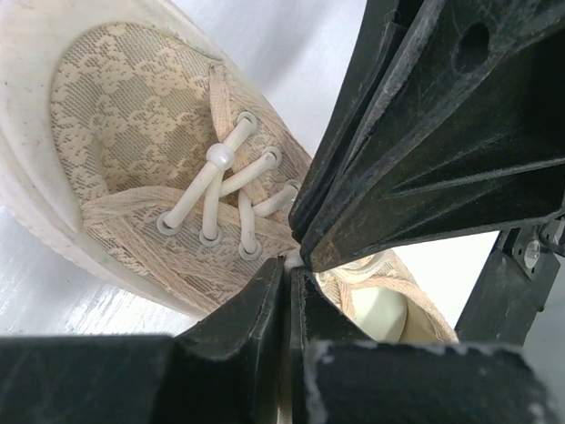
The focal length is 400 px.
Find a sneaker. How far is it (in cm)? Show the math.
Pixel: (126, 141)
Edge pixels: (22, 222), (204, 35)
Apparent span = √((204 − 22)² + (222 − 35)²) = 261 px
Real span ≈ 8.7 cm
Depth = focal length × real span ÷ apparent span = 400 × 8.7 ÷ 261 = 13.3 cm
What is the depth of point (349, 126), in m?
0.113
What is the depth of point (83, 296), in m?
0.171
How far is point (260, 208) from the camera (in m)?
0.150
